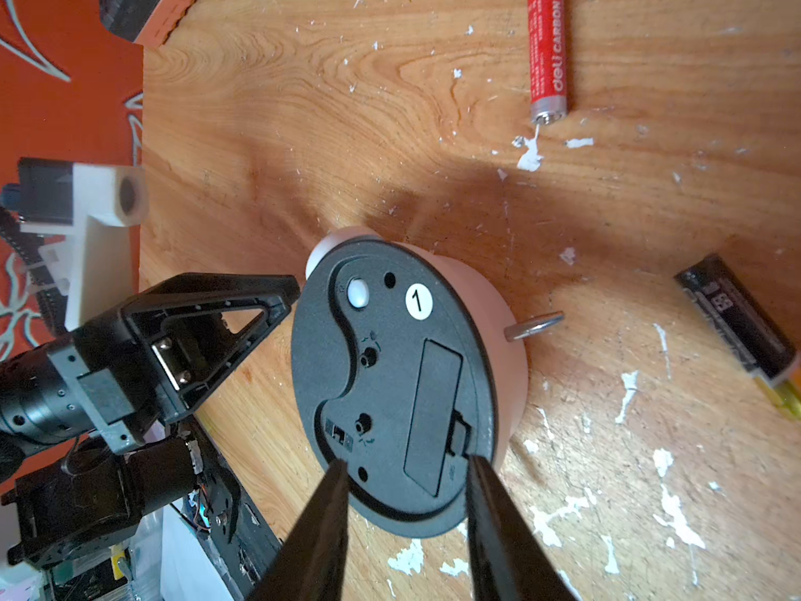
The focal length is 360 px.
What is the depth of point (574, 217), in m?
0.149
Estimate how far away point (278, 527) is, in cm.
32.5
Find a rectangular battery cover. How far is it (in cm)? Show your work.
Pixel: (433, 411)
Endpoints: (420, 485), (444, 346)
Size in the image = √((444 - 420)² + (485 - 346)²) = 141 px
Real size ≈ 5.5 cm
Depth = focal length · real size / size in the image = 360 · 5.5 / 141 = 14.0 cm
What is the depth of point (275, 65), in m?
0.281
